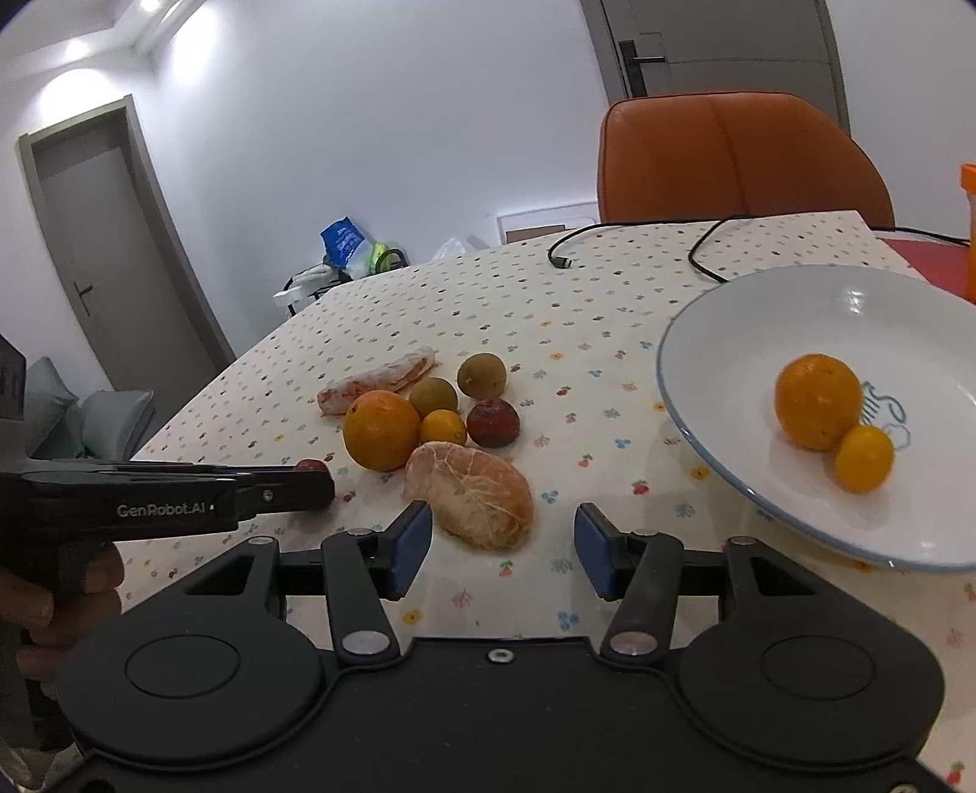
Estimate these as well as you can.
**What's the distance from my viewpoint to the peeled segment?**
The distance from the camera to the peeled segment is 17.8 cm.

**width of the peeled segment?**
Edge to edge, the peeled segment spans 3.6 cm.

